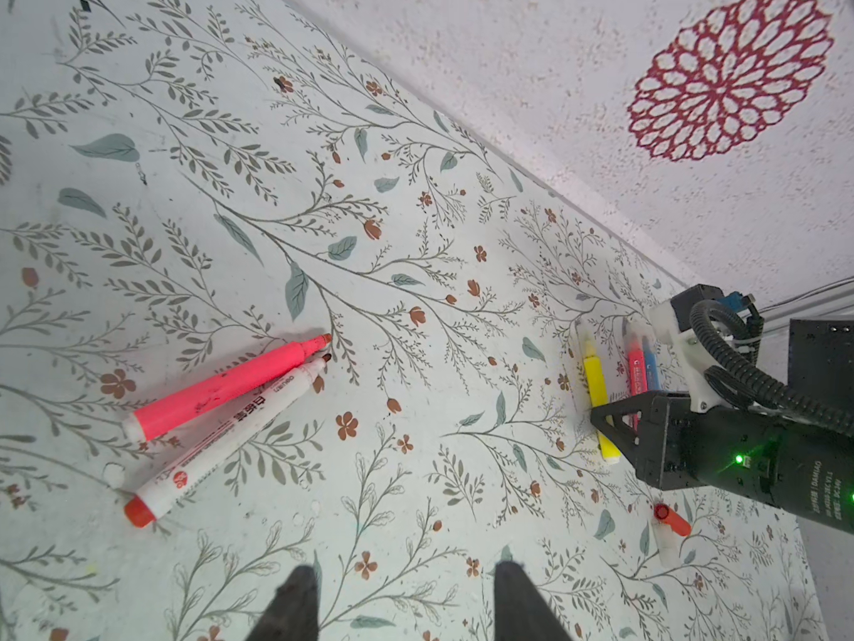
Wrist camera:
Prompt: If a ripple spread out evenly in all directions from the camera, which object would it pass second, the small red tubular cap near (139, 512) or the yellow pen near (594, 376)?
Response: the yellow pen

Prompt: Claim one: the yellow pen near (594, 376) sits left of the small red tubular cap near (139, 512). Claim two: the yellow pen near (594, 376) sits right of the small red tubular cap near (139, 512). Which claim is false, the second claim or the first claim?
Response: the first claim

Prompt: Suppose the planner mirrors the frame horizontally. Which side, left or right, holds the pink pen near (202, 397)?
Response: right

Prompt: If the gripper is at the image centre, which way, right or left, must it move in the image to reach the pink pen near (202, 397)?
Response: left

Prompt: If the picture loses rows of pixels from its top, does the pink pen near (202, 397) outlast the small red tubular cap near (139, 512)?
Response: no

Prompt: If a left-to-right scan line sweeps across the photo, does it pass the gripper before or after the yellow pen near (594, 376)?
Response: before

